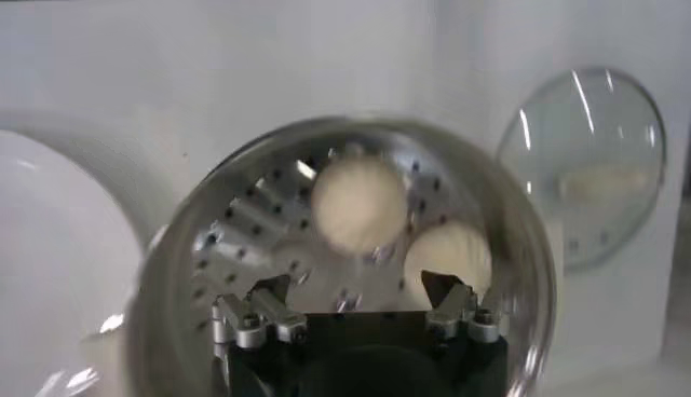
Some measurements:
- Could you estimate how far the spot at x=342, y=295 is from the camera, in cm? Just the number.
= 30.7
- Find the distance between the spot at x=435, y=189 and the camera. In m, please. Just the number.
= 0.309
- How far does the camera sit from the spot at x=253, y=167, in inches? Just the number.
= 10.4
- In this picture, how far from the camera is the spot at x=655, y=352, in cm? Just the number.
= 63.8
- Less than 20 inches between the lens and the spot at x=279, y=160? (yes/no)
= Yes.
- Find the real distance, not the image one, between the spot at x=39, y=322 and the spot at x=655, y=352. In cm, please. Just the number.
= 94.6
